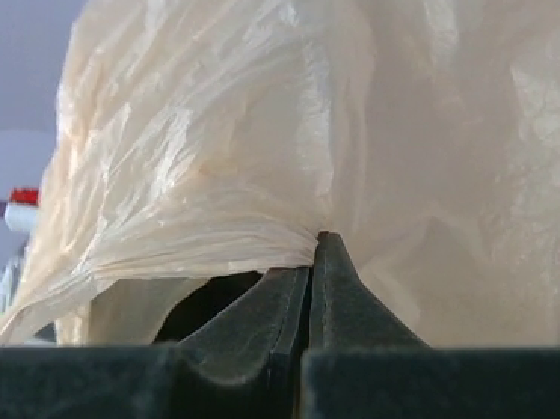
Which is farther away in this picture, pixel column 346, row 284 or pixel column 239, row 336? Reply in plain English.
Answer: It's pixel column 346, row 284.
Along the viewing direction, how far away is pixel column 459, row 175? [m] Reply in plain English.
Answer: That's 0.203 metres.
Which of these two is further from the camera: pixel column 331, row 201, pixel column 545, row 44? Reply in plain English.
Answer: Pixel column 545, row 44, by depth.
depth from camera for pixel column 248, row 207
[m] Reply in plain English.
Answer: Maybe 0.143 metres.
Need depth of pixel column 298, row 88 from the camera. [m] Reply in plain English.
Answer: Estimated at 0.163 metres.
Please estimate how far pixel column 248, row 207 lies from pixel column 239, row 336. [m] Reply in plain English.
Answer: They're about 0.058 metres apart.
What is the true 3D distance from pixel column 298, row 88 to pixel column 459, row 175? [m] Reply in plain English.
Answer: Roughly 0.074 metres.
